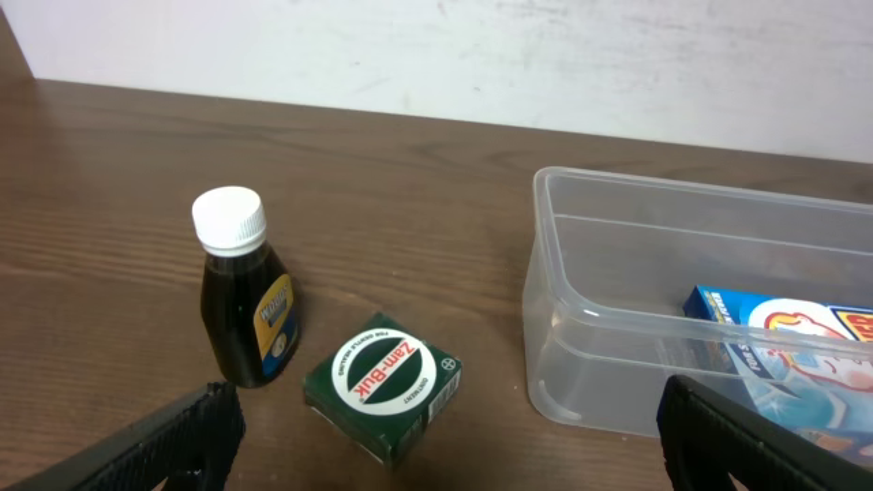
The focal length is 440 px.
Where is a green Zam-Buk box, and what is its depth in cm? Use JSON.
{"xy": [379, 388], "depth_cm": 23.1}
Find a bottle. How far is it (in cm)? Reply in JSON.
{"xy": [250, 313], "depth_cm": 22.0}
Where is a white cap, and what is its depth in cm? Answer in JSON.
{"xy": [225, 210], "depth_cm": 20.0}
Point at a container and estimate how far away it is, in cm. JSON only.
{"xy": [644, 237], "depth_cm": 31.2}
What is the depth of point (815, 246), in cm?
30.8
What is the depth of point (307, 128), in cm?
53.1
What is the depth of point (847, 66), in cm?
51.7
